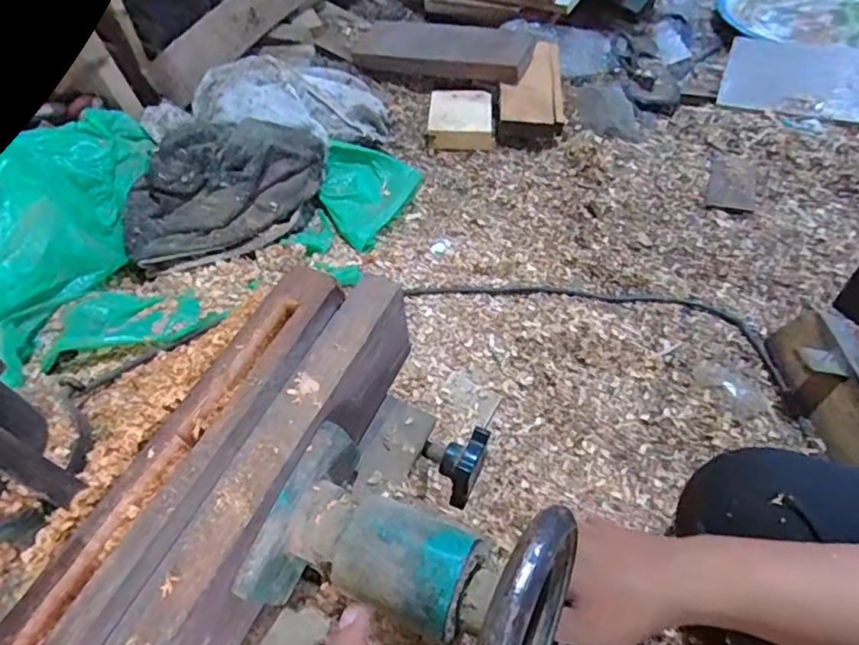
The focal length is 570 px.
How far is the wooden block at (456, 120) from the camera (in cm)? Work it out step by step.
Opposite edges: (426, 128), (493, 128)
Real size ~ 10.9 cm
Size in the image = 493 - 426 = 67 px
Distance from the camera = focal length * real size / size in the image = 570 * 10.9 / 67 = 92.7 cm
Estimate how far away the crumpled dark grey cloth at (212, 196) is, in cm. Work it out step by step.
Opposite edges: (129, 195), (316, 195)
Real size ~ 21.9 cm
Size in the image = 316 - 129 = 187 px
Distance from the camera = focal length * real size / size in the image = 570 * 21.9 / 187 = 66.8 cm
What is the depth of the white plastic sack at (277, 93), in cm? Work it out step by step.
Opposite edges: (197, 87), (389, 119)
Real size ~ 27.5 cm
Size in the image = sqrt((389 - 197)**2 + (119 - 87)**2) = 195 px
Distance from the camera = focal length * real size / size in the image = 570 * 27.5 / 195 = 80.4 cm
